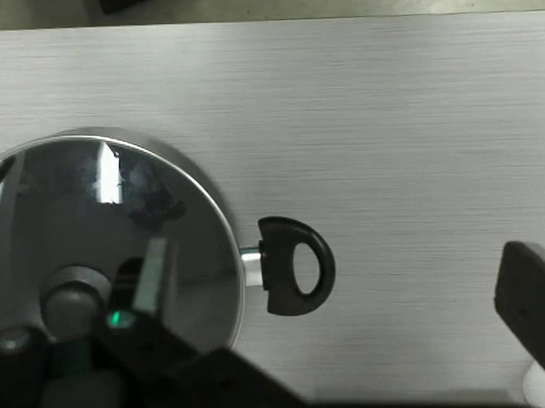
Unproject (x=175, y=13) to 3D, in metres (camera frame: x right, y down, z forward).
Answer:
(-0.235, -0.461, 1.400)

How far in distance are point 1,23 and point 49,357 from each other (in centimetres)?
149.5

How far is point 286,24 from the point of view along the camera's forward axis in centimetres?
52.4

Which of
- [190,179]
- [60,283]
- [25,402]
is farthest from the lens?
[190,179]

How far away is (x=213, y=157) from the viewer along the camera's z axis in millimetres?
550

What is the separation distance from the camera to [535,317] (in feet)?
0.488

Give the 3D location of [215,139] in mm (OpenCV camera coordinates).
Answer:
(-54, -60, 547)

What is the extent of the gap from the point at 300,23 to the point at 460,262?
0.272 meters

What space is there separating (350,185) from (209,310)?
0.184 meters

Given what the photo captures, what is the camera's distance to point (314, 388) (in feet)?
2.005

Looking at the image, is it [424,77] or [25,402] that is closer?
[25,402]

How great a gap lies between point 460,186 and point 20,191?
0.389 meters

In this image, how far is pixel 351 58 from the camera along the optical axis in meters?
0.533

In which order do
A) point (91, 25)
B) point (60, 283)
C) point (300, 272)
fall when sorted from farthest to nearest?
point (91, 25)
point (300, 272)
point (60, 283)

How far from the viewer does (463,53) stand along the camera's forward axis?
53.6cm

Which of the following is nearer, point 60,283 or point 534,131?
point 60,283

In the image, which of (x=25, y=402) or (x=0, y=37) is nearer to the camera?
(x=25, y=402)

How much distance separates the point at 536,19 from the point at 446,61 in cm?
8.2

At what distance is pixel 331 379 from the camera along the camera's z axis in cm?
60.9

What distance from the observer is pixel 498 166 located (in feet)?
1.840

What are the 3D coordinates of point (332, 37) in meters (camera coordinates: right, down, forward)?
(0.053, -0.149, 0.528)

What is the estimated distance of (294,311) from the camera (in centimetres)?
47.3

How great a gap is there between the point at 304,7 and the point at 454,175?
0.962 m
